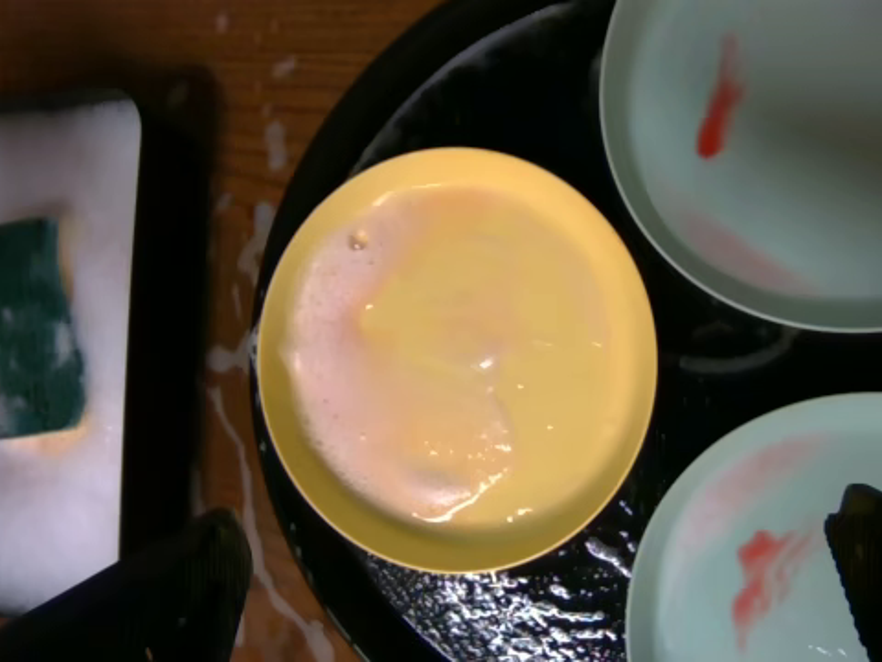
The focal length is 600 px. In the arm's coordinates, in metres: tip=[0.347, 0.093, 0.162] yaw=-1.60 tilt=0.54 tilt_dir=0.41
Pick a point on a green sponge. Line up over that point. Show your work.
Green sponge: at (8, 254)
Going straight down, the gripper lands at: (620, 434)
Error right in the picture ≈ -0.318 m
Error up in the picture ≈ 0.083 m
Picture right, in the arm's axes = (cos(yaw), sin(yaw)) = (cos(-1.60), sin(-1.60)) = (-0.029, -1.000)
Picture up, in the arm's axes = (-sin(yaw), cos(yaw)) = (1.000, -0.029)
Move = error right × picture right + error up × picture up = -0.318 × (-0.029, -1.000) + 0.083 × (1.000, -0.029) = (0.092, 0.316) m
Target = tip + move = (0.347, 0.093) + (0.092, 0.316) = (0.439, 0.409) m
Length of the move = √(0.092² + 0.316²) = 0.329 m
Lined up before the move (within 0.02 m)? 0.329 ≥ 0.02, so no
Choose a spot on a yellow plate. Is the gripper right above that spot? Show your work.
Yellow plate: at (425, 548)
Going straight down, the gripper lands at: (620, 434)
Error right in the picture ≈ -0.086 m
Error up in the picture ≈ -0.055 m
Picture right, in the arm's axes = (cos(yaw), sin(yaw)) = (cos(-1.60), sin(-1.60)) = (-0.029, -1.000)
Picture up, in the arm's axes = (-sin(yaw), cos(yaw)) = (1.000, -0.029)
Move = error right × picture right + error up × picture up = -0.086 × (-0.029, -1.000) + (-0.055) × (1.000, -0.029) = (-0.053, 0.088) m
Target = tip + move = (0.347, 0.093) + (-0.053, 0.088) = (0.294, 0.181) m
Length of the move = √((-0.053)² + 0.088²) = 0.103 m
Lined up (within 0.02 m)? 0.103 ≥ 0.02, so no
